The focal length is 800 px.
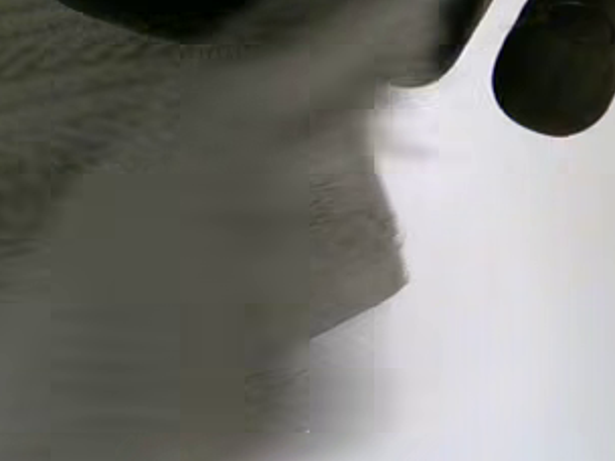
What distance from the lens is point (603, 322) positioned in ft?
1.475

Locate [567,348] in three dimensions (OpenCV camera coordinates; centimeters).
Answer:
(13.1, 5.9, 41.1)

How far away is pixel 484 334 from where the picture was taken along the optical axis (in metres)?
0.360

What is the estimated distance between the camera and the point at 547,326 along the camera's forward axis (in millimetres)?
401

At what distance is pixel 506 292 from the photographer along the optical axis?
0.381m

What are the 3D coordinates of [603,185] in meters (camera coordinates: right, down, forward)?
(0.183, -0.029, 0.494)

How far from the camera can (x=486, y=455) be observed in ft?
1.121

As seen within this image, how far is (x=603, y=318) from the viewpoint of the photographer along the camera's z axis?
1.477ft

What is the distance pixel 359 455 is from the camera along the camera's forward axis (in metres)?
0.286

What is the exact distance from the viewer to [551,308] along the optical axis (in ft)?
1.343

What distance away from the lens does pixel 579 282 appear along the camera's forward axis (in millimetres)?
439
